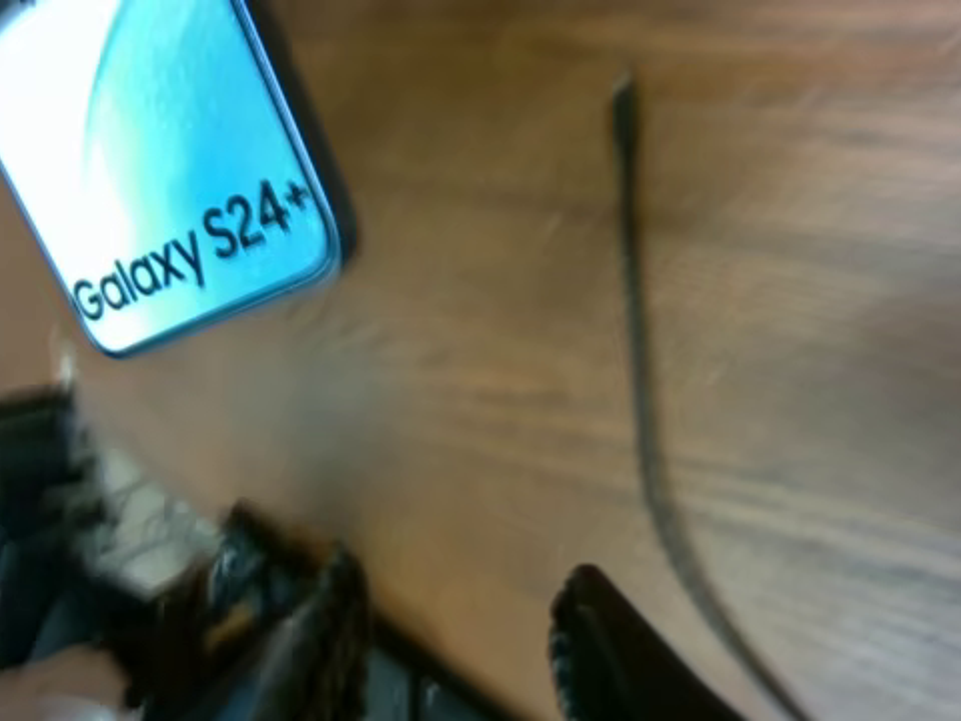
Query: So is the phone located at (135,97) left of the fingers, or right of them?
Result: Left.
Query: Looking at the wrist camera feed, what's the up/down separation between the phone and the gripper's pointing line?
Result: Up by 7 centimeters.
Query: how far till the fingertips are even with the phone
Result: Approximately 6 centimeters.
